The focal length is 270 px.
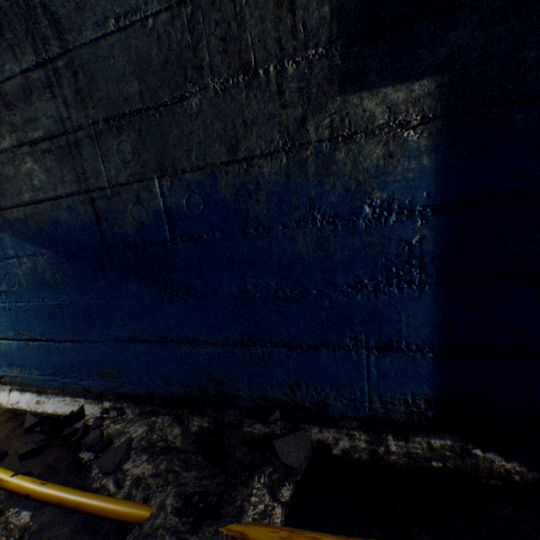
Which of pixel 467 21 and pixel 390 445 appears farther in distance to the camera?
pixel 390 445

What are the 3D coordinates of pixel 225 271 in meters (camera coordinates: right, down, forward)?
(-0.24, 0.01, 1.46)

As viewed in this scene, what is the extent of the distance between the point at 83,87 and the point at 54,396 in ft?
7.38

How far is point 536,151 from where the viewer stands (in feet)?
3.19

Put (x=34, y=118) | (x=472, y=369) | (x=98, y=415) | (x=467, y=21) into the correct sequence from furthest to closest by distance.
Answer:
(x=98, y=415), (x=34, y=118), (x=472, y=369), (x=467, y=21)

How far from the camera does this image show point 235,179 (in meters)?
1.31

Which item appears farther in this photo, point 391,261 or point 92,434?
point 92,434

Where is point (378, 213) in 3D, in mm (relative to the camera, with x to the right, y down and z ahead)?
(471, -244, 1172)

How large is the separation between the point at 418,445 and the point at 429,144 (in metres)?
1.40

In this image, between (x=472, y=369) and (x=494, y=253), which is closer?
(x=494, y=253)

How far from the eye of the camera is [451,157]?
105cm

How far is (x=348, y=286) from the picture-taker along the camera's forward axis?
1291 millimetres

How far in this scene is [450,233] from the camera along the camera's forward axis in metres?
1.11

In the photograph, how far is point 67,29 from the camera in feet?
4.37

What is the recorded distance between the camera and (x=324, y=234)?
4.14ft

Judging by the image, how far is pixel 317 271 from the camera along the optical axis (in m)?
1.31

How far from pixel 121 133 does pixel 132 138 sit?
78 millimetres

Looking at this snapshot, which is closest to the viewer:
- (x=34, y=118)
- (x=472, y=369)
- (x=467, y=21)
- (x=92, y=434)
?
(x=467, y=21)

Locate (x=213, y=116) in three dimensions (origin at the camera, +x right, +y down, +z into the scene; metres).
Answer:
(-0.26, -0.72, 1.27)

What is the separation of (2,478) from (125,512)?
0.90 metres

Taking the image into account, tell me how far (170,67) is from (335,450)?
2099mm

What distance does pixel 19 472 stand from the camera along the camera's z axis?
5.19 ft

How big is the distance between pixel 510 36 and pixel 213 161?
120 centimetres
